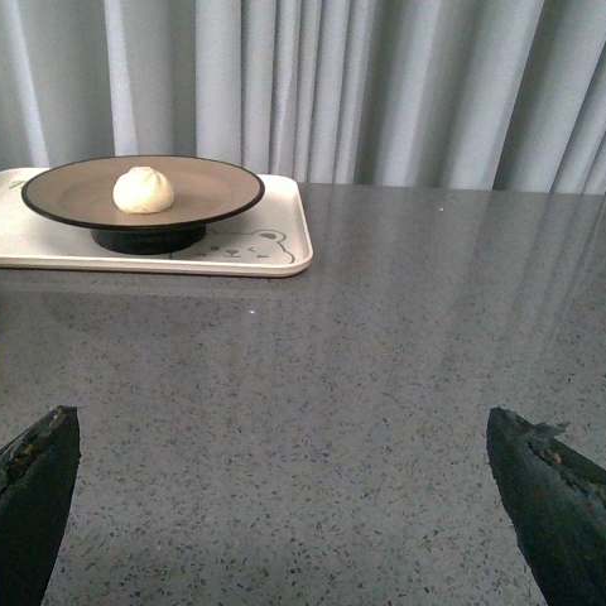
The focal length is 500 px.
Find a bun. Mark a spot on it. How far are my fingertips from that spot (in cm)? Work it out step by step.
Where the fingertips would meet: pixel (271, 422), depth ~ 10.0 cm
Bun: pixel (144, 190), depth ~ 46.5 cm
Forward = object depth - fingertip depth = 46.5 - 10.0 = 36.5 cm
Right of the fingertips ~ -8.8 cm
Down from the fingertips ~ -13.3 cm
Straight-line distance = sqrt(forward**2 + right**2 + down**2) = sqrt(36.5**2 + (-8.8)**2 + (-13.3)**2) = 39.8 cm
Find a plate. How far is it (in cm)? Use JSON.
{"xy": [220, 192], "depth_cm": 51.9}
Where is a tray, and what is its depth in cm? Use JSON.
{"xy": [256, 253], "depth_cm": 46.7}
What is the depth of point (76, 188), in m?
0.503
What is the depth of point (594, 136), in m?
0.625
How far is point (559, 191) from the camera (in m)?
0.672
